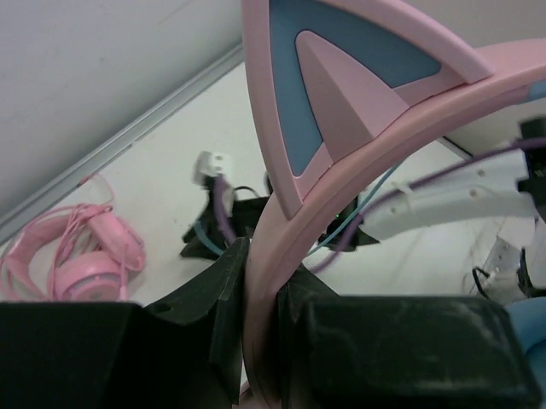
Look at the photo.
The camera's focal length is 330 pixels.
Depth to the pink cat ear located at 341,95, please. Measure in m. 0.085 m
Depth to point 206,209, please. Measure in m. 0.432 m
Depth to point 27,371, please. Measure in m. 0.030 m
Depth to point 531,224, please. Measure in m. 0.708 m
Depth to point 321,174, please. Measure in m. 0.090 m
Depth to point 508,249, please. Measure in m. 0.658 m
